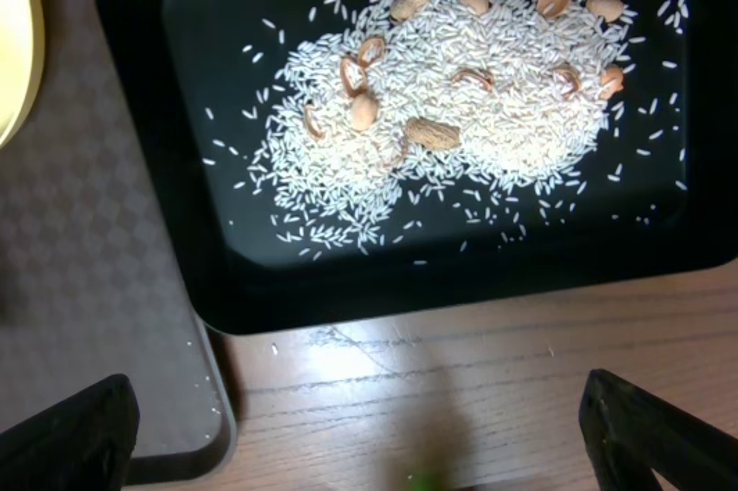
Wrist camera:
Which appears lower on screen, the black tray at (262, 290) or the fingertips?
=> The fingertips
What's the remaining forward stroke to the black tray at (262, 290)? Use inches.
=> Approx. 6.3in
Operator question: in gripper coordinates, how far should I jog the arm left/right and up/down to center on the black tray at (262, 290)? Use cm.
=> Left 5.2cm, down 6.2cm
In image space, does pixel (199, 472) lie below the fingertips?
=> Yes
